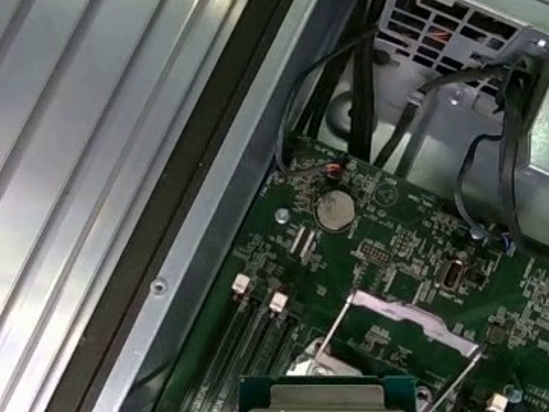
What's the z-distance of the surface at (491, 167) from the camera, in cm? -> 32.8 cm.
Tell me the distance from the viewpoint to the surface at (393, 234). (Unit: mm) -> 314 mm.
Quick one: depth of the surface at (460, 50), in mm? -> 287 mm.
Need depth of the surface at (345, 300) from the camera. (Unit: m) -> 0.311 m.
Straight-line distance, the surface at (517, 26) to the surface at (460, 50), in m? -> 0.044 m.
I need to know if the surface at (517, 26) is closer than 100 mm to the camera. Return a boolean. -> False
